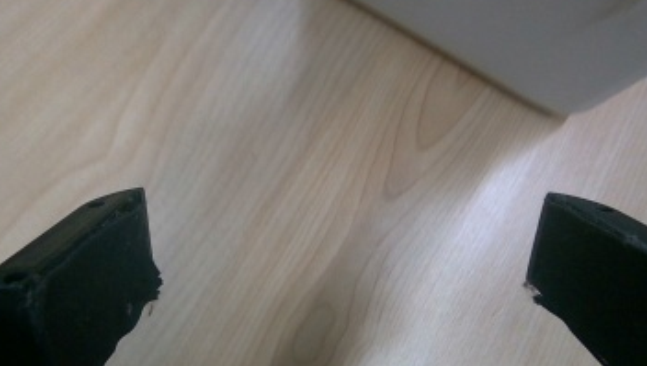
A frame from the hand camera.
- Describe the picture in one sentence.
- A close view of a light wood-grain surface, with two dark, worn gripper fingers at the lower left and right and part of a plain grey object at the top right.
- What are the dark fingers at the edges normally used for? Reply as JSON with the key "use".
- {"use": "gripping and holding objects"}
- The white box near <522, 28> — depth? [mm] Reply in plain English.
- It's 164 millimetres away.
